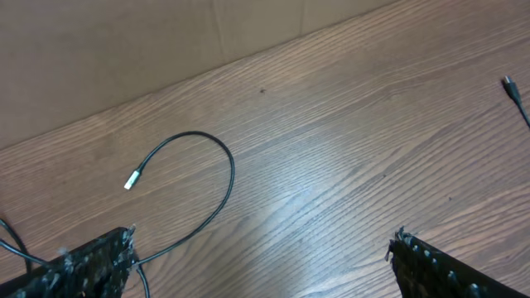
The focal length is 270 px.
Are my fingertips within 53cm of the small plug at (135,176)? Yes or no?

Yes

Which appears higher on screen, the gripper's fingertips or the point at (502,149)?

The point at (502,149)

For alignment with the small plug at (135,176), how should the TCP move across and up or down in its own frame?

Left 19.9cm, down 14.5cm

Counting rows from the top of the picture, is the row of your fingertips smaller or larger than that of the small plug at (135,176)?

Larger

